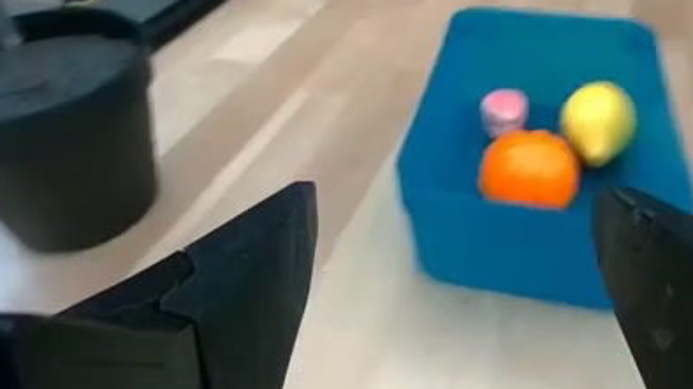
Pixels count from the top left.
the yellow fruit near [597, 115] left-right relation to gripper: Right.
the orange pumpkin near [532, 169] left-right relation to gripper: Right.
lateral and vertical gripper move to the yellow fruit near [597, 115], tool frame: Right 10.6 centimetres; down 5.7 centimetres.
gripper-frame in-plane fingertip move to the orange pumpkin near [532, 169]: Right 6.0 centimetres; down 7.0 centimetres.
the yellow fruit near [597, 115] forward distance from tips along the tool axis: 21.3 centimetres.
